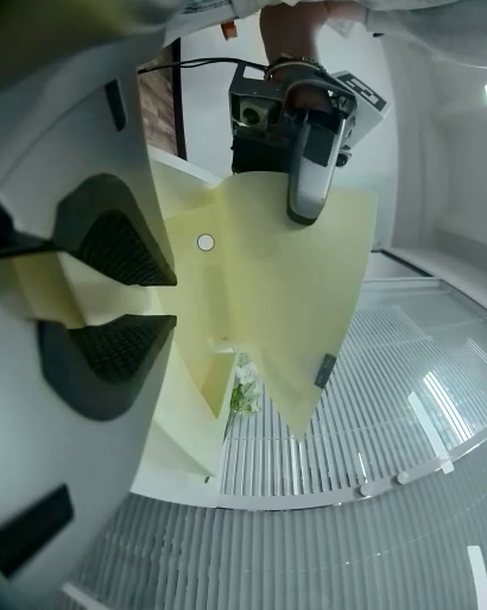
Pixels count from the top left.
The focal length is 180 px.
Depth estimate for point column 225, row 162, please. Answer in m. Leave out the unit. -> 1.622
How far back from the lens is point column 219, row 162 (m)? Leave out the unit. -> 1.627
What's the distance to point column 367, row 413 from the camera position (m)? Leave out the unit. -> 0.419
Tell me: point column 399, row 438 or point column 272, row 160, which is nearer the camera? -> point column 272, row 160
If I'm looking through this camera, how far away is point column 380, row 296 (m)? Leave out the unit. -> 0.944
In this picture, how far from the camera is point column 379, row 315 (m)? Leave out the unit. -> 0.800
